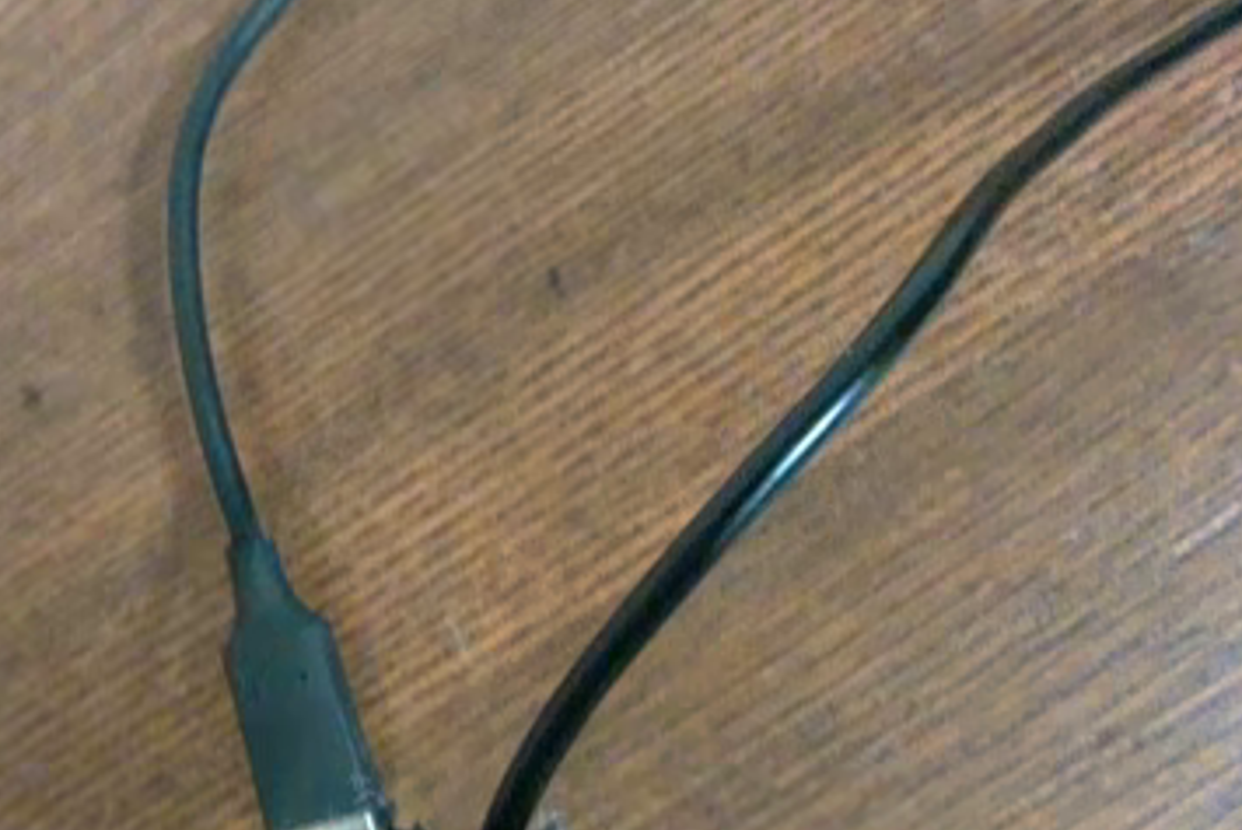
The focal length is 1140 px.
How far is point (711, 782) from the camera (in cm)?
13.9
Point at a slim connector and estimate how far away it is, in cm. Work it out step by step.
Pixel: (313, 772)
Endpoints: (250, 750), (353, 717)
Size in pixels = sqrt((353 - 250)^2 + (750 - 717)^2) = 108 px
Actual size: about 1.4 cm
Distance = focal length * actual size / size in pixels = 1140 * 1.4 / 108 = 14.8 cm
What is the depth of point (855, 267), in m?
0.144
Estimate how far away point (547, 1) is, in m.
0.156
